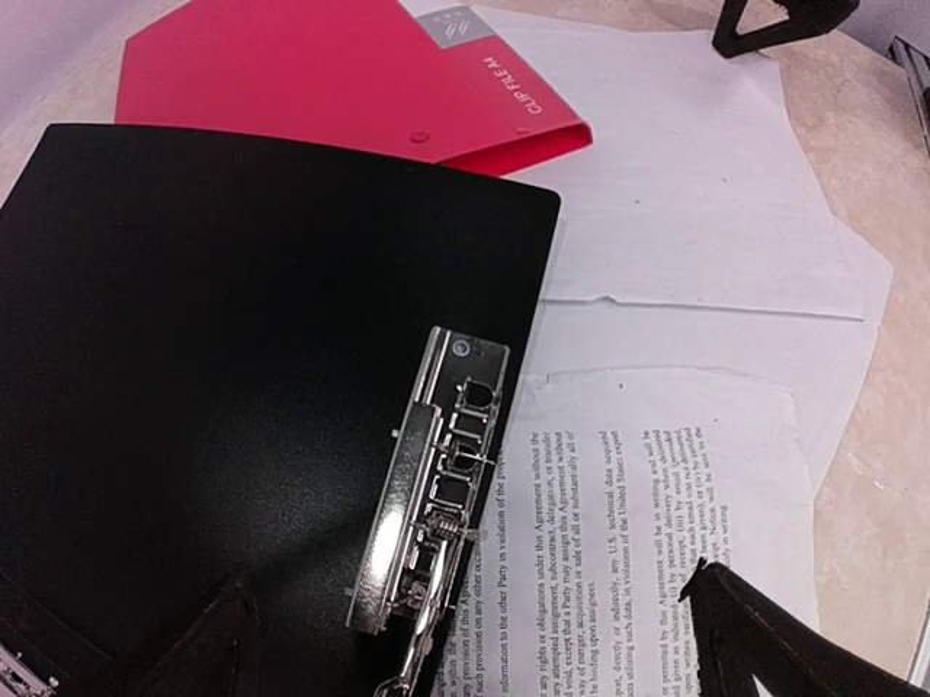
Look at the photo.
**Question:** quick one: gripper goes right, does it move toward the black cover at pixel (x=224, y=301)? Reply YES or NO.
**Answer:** NO

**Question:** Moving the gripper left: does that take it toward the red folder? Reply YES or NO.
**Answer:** YES

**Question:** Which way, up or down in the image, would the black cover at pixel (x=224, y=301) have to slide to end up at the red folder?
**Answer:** up

